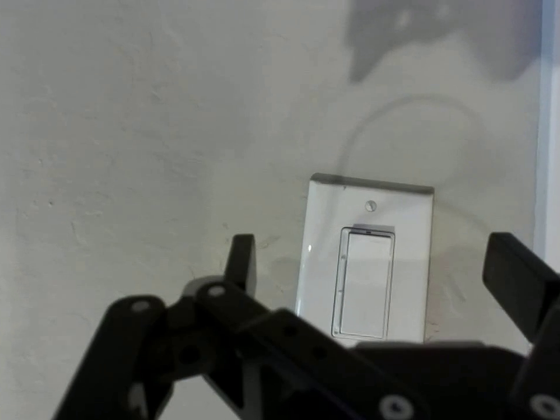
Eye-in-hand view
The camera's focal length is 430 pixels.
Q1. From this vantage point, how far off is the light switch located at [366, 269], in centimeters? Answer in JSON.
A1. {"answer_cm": 26.0}

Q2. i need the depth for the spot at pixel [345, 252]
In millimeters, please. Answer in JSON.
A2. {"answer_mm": 263}

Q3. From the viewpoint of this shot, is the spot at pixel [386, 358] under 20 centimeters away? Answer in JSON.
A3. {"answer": true}

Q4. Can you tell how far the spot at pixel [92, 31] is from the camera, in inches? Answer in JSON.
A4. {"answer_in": 11.4}

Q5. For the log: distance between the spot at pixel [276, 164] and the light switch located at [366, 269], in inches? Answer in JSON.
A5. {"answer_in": 3.5}

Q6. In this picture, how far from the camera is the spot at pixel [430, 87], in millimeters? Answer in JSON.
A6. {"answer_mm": 284}

